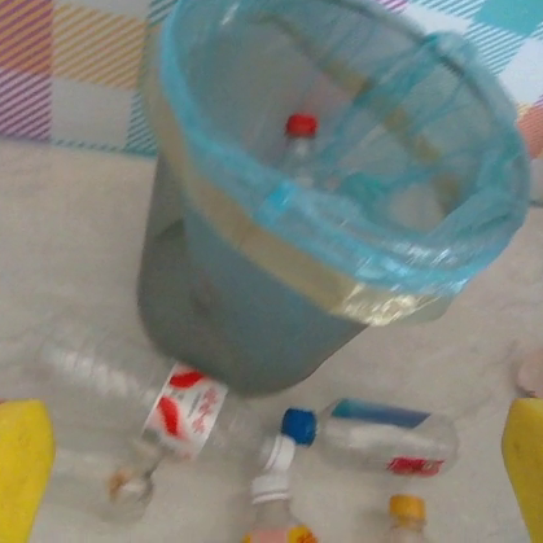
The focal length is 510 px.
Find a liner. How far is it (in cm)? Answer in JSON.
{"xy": [385, 252], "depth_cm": 25.0}
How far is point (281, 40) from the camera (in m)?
0.424
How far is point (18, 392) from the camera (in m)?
0.417
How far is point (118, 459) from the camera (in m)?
0.411
